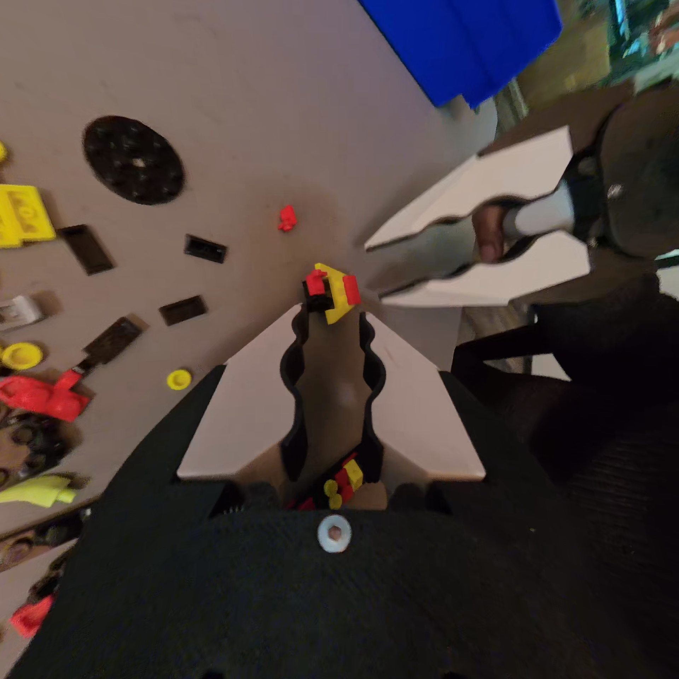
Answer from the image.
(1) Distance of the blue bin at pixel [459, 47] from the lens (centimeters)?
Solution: 23.3
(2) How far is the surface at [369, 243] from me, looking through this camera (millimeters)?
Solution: 146
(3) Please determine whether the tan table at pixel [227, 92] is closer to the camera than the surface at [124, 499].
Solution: no
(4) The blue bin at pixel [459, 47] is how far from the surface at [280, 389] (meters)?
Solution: 0.316
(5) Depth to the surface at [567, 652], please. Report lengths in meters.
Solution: 0.038
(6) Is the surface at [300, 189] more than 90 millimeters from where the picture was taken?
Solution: yes
